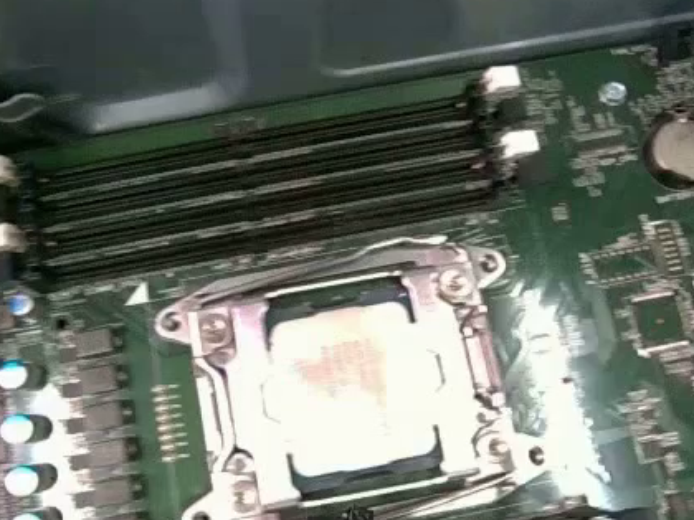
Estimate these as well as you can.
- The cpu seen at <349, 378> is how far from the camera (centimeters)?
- 18.1 centimeters
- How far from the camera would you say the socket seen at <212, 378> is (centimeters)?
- 18.4 centimeters
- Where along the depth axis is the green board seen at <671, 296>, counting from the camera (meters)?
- 0.201 meters
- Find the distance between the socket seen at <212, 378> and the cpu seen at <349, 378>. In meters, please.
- 0.039 meters
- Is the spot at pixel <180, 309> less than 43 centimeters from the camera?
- Yes
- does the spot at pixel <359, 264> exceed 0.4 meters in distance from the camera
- No
